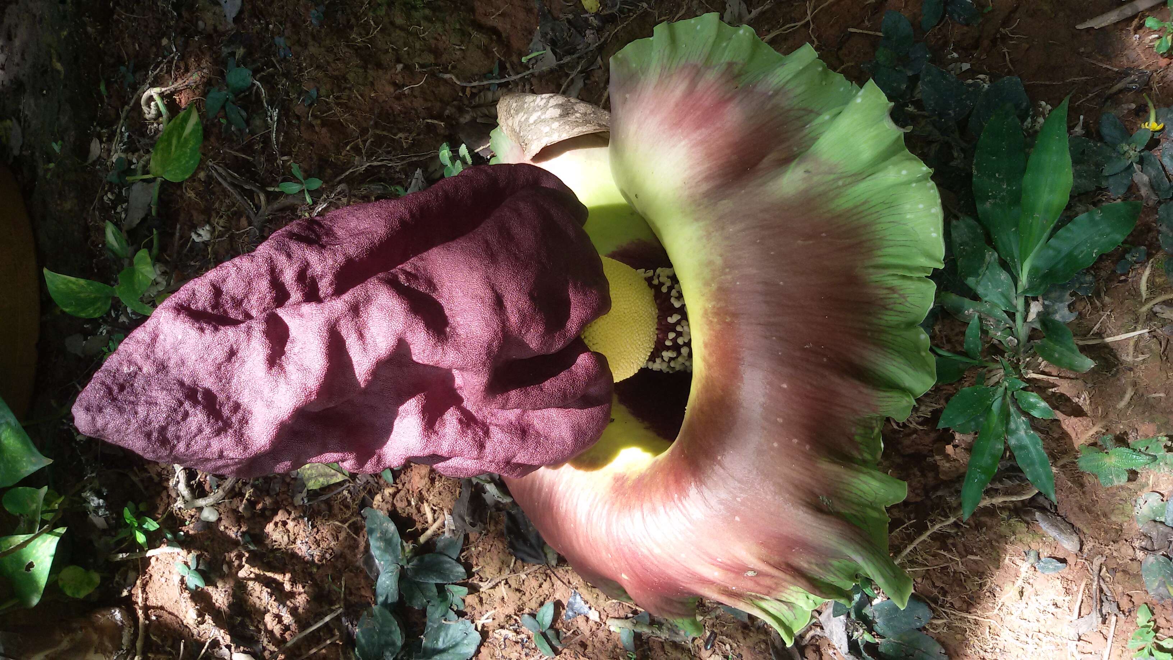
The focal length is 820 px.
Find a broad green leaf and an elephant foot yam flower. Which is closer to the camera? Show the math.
Broad green leaf: pixel (1047, 183), depth: about 49.0 cm
Elephant foot yam flower: pixel (757, 315), depth: about 35.4 cm
Depths: 35.4 < 49.0
Closer: elephant foot yam flower
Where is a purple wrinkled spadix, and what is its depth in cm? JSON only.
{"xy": [378, 343], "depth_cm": 30.5}
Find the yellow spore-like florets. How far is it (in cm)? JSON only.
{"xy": [624, 322], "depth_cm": 41.5}
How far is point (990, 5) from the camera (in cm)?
55.9
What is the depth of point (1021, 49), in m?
0.554
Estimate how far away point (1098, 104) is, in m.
0.541
